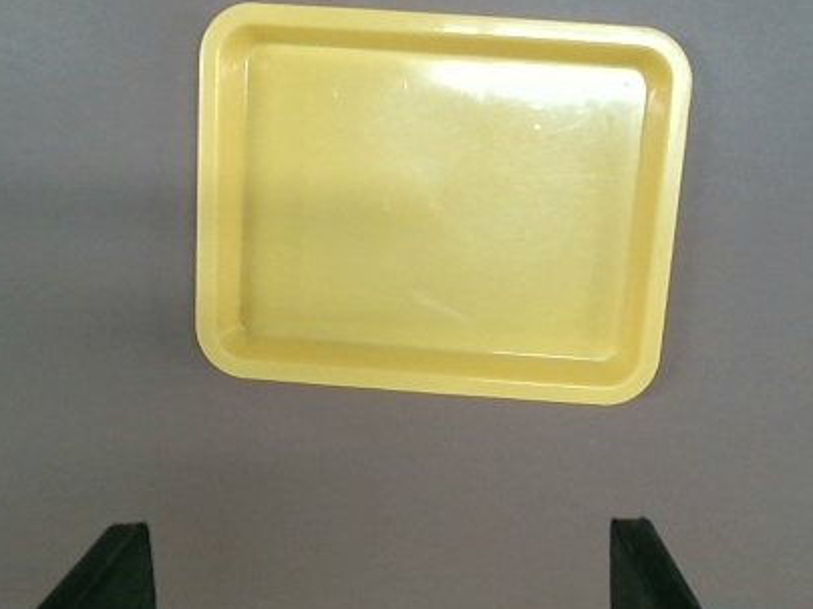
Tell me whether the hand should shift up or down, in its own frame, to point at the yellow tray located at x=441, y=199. It's up.
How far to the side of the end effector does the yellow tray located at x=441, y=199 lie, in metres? 0.021 metres right, roughly.
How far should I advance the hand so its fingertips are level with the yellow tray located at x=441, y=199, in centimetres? Looks like 41.1 centimetres.
